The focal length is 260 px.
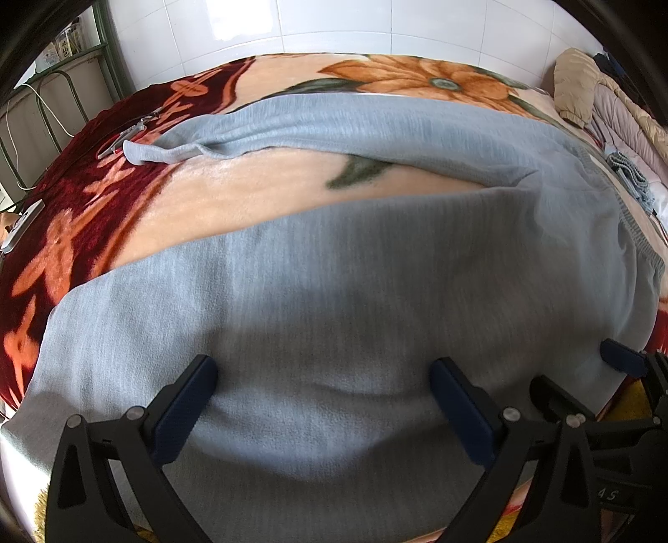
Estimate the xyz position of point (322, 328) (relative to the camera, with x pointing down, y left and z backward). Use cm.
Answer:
(1.8, 0.0, -10.6)

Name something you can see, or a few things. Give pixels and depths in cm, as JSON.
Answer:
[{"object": "flowered blanket", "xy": [250, 200], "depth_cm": 14.8}]

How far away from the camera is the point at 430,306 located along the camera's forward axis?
11.0cm

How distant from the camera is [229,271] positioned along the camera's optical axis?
0.396 feet

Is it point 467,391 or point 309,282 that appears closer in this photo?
point 467,391

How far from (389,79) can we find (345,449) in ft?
1.87

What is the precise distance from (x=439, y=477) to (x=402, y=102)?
0.34 metres

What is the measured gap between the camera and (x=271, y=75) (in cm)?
38.4

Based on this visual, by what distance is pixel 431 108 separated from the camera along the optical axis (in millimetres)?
221

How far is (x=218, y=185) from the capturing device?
0.16 metres

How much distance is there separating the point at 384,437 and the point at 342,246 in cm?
8.9

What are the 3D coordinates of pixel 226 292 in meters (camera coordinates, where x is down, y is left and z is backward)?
(0.004, 0.046, -0.115)

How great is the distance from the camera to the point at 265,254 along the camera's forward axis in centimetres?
12.4

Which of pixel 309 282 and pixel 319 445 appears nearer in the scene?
pixel 319 445

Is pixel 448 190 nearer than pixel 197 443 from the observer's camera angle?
No

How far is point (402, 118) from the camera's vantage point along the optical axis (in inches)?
7.87

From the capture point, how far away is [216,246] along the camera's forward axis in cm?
12.9

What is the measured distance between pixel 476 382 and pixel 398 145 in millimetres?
176
